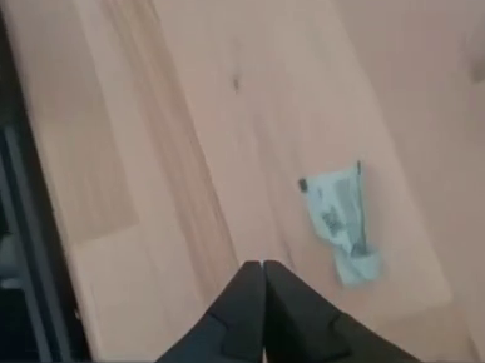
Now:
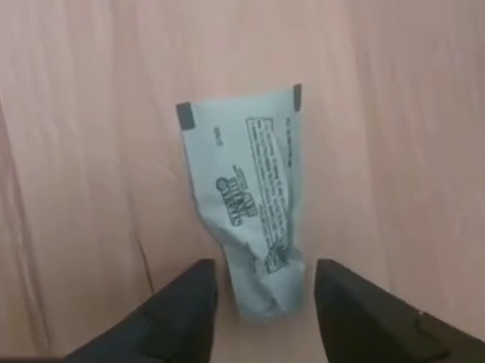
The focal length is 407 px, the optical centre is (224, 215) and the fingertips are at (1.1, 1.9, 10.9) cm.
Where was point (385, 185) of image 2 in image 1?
[421, 202]
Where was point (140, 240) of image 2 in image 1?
[291, 257]
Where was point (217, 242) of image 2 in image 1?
[327, 247]
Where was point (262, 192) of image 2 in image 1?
[346, 217]
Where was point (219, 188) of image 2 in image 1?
[324, 218]
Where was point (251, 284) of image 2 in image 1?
[346, 267]
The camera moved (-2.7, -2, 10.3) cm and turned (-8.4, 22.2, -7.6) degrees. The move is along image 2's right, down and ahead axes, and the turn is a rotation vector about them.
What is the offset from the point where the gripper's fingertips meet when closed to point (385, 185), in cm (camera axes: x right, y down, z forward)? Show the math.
In image 1: (421, 202)
Lens distortion: small
Without the rotation = (421, 202) rotated by (8.4, -22.2, 7.6) degrees = (255, 159)
Disparity in x = 255 - 385 = -130 px
Pixels from centre = 255 - 224 = 31 px
Depth = (focal length × move right - pixels from centre × move ahead) / disparity = (407 × (-2.7) - 31 × 10.3) / (-130) = (-1098.9 - 319.3) / (-130) = -1418.2 / (-130) = 10.9 cm
Right of the camera = (x - centre x) × depth / focal length = (385 - 224) × 10.9 / 407 = 4.3 cm
Down from the camera = (y - centre y) × depth / focal length = (185 - 215) × 10.9 / 407 = -0.8 cm
From the fingertips = (right, down, depth) - fingertips = (4.3, -0.8, 10.9) - (1.1, 1.9, 10.9) = (3.2, -2.7, 0.0) cm
Would the fingertips close on that exact spot? no
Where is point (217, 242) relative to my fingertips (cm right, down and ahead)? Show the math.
In image 1: (327, 247)
Lens distortion: small
Without the rotation = (327, 247) rotated by (8.4, -22.2, 7.6) degrees = (166, 189)
Disparity in y = 189 - 242 = -53 px
Pixels from centre = 189 - 215 = -26 px
Depth = (focal length × move down - pixels from centre × move ahead) / disparity = (407 × (-2) - (-26) × 10.3) / (-53) = (-814 - (-267.8)) / (-53) = -546.2 / (-53) = 10.3 cm
Right of the camera = (x - centre x) × depth / focal length = (217 - 224) × 10.3 / 407 = -0.2 cm
Down from the camera = (y - centre y) × depth / focal length = (242 - 215) × 10.3 / 407 = 0.7 cm
From the fingertips = (right, down, depth) - fingertips = (-0.2, 0.7, 10.3) - (1.1, 1.9, 10.9) = (-1.3, -1.2, -0.6) cm
Would the fingertips close on that exact spot? maybe
